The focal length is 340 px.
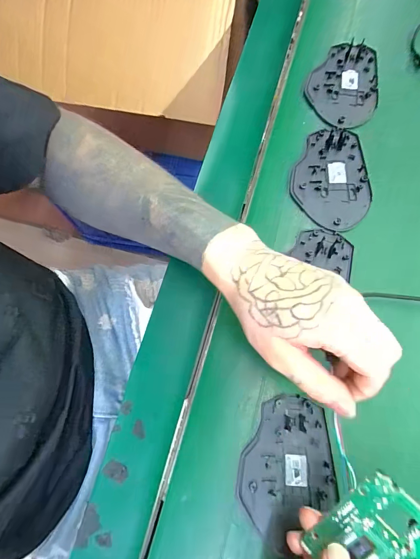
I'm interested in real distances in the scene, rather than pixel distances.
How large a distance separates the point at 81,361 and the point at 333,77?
415 millimetres

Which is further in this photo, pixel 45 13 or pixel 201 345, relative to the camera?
pixel 45 13

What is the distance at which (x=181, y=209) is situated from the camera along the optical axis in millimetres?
252

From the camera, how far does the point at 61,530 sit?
378 mm

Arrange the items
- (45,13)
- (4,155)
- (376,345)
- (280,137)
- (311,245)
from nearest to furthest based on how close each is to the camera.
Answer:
(376,345), (4,155), (311,245), (280,137), (45,13)

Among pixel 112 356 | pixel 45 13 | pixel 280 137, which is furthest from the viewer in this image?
pixel 45 13

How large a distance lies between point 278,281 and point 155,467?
0.585 ft

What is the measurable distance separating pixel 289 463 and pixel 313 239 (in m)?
0.190

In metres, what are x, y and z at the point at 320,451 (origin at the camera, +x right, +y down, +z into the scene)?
(0.086, 0.134, 0.261)

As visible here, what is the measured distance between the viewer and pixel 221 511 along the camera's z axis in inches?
10.17

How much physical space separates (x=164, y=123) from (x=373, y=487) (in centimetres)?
47.6

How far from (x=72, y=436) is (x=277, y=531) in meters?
0.207

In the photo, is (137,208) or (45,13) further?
(45,13)

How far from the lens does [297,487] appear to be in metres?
0.254

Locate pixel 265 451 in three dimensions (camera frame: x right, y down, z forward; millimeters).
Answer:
(43, 135, 263)

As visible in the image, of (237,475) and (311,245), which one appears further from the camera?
(311,245)

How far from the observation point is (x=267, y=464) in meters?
0.260

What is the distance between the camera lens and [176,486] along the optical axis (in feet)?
0.874

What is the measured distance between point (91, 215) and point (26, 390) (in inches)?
5.88

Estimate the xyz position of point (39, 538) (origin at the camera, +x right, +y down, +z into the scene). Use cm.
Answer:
(-18.3, 27.8, 36.0)

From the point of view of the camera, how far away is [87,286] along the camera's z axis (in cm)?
44.6

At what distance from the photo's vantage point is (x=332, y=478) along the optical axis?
25.5cm

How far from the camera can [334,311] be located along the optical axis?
0.207 m
